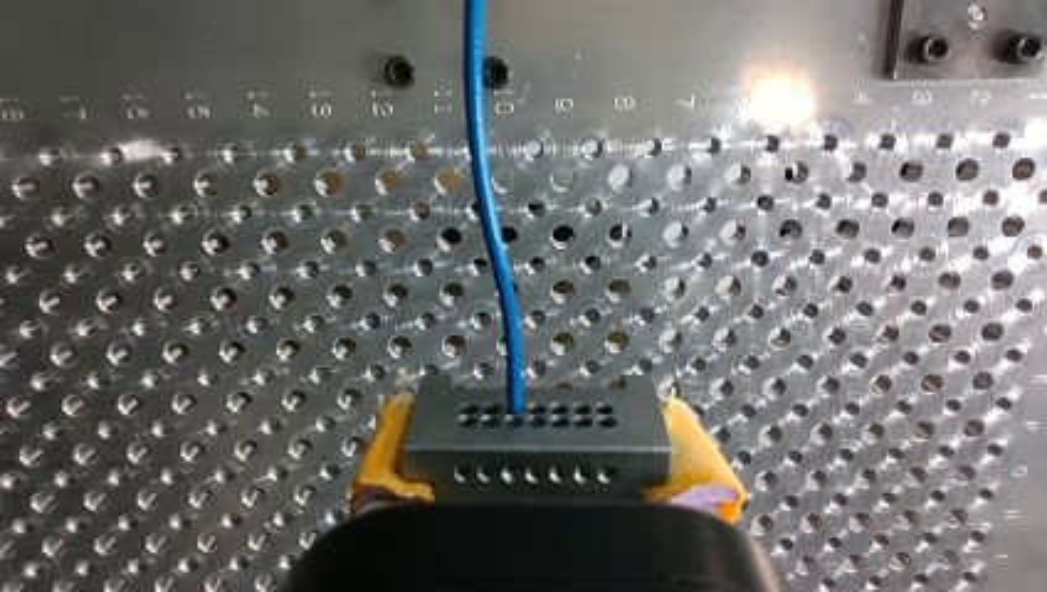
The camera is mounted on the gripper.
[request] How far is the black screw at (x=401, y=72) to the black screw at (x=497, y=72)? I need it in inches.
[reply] 1.2
